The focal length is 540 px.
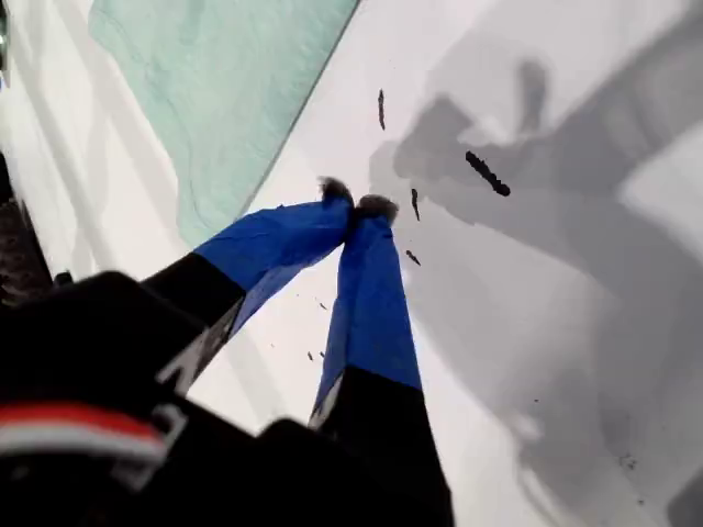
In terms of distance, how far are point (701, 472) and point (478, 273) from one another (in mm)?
71

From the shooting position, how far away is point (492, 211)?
0.15 metres

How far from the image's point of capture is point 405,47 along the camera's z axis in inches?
5.93

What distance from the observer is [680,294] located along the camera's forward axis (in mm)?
118

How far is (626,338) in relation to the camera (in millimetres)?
130

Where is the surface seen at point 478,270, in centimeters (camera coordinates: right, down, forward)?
(3.8, 0.2, 15.6)

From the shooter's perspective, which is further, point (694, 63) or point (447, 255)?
point (447, 255)

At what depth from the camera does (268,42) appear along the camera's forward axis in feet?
0.61

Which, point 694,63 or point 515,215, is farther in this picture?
point 515,215

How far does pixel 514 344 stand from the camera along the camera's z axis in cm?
15.6

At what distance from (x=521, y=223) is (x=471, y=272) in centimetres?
2.4

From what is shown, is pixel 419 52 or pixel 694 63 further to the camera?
pixel 419 52

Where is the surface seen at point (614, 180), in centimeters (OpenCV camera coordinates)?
(5.9, -1.8, 12.0)

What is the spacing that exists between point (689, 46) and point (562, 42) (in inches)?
1.00

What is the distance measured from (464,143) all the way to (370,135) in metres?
0.04

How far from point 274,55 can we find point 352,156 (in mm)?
46

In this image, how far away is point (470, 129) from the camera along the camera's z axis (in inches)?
5.62

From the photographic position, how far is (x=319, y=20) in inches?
6.57

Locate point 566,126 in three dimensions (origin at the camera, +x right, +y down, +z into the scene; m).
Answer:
(0.050, -0.031, 0.124)

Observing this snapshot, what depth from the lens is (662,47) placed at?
105 mm
